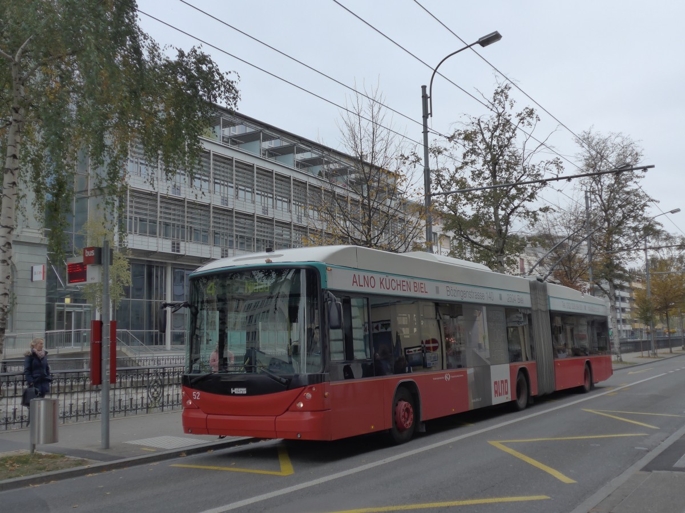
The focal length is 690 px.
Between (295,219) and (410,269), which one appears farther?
(295,219)

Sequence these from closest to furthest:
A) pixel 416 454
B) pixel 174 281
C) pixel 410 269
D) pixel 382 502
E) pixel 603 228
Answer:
pixel 382 502, pixel 416 454, pixel 410 269, pixel 603 228, pixel 174 281

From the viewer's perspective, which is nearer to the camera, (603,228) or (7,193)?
(7,193)

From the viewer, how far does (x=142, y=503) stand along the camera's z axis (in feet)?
23.7

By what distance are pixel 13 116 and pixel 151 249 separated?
3184 centimetres

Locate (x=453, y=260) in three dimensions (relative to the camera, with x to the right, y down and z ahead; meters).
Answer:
(2.32, 0.08, 14.38)

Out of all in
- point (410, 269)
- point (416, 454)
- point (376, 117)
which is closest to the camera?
point (416, 454)

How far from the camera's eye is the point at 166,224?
43875 mm

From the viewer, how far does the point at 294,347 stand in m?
9.30

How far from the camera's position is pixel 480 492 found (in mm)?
7293

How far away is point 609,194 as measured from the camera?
4141 centimetres

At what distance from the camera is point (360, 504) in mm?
6824

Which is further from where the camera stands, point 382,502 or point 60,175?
point 60,175

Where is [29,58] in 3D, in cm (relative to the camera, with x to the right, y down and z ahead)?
(-567, -358, 1247)

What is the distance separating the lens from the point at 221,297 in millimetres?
10000

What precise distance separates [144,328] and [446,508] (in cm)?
4029

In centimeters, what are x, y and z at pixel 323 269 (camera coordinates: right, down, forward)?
(-26, 18, 962)

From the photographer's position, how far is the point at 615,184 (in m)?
40.8

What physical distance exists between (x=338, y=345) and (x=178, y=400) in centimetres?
895

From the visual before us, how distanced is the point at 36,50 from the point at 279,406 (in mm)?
7458

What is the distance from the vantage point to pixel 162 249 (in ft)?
143

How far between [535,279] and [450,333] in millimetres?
6038

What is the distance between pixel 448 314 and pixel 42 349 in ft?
26.5
